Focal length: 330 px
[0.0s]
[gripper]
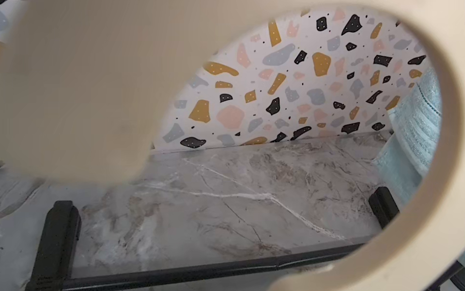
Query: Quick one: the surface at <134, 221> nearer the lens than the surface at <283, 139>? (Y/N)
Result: Y
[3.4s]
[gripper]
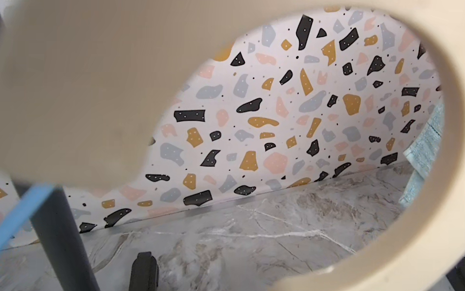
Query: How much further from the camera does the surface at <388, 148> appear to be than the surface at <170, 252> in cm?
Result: 13.2
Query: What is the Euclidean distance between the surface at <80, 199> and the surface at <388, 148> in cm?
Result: 66.1
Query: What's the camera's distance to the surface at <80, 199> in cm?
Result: 62.6
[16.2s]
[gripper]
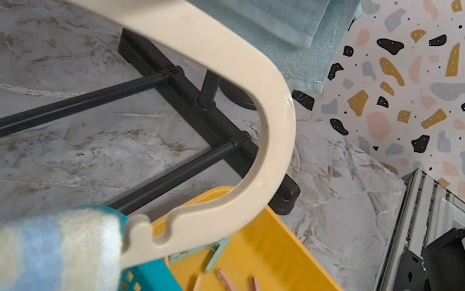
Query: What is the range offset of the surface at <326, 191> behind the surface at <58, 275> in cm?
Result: 40.5
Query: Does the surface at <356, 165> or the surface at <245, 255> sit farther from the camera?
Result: surface at <356, 165>
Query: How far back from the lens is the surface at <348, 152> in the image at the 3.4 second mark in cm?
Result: 73.8
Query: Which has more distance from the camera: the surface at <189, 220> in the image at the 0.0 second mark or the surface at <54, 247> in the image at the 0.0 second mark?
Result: surface at <189, 220> in the image at the 0.0 second mark
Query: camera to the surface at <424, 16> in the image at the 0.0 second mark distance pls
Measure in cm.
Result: 4.0
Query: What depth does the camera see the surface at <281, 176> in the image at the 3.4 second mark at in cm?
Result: 72.6
